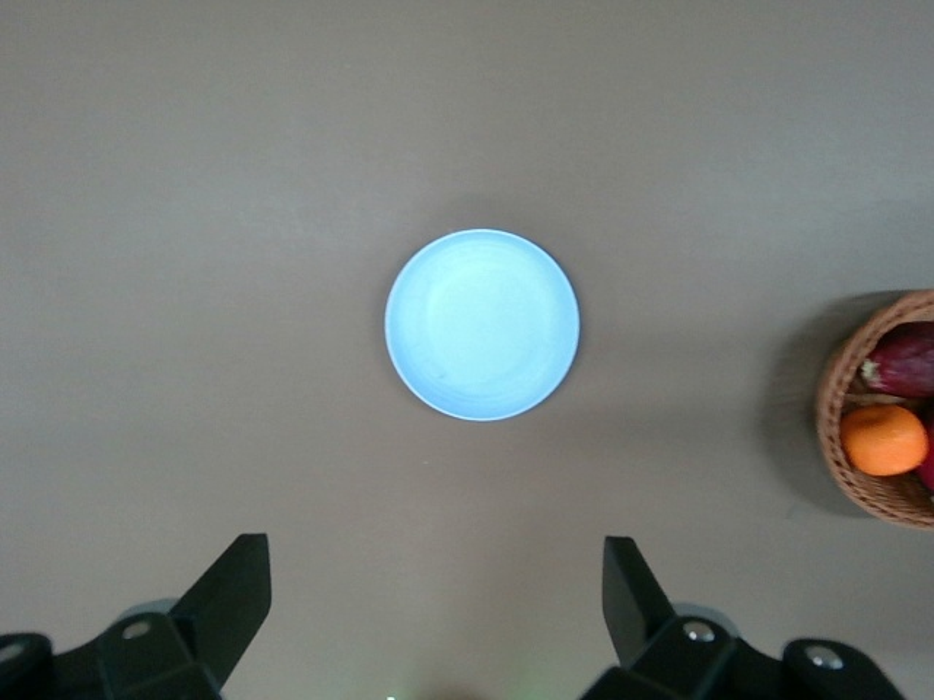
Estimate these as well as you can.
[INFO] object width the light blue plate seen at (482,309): 8 in
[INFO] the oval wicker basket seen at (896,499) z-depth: 23 in
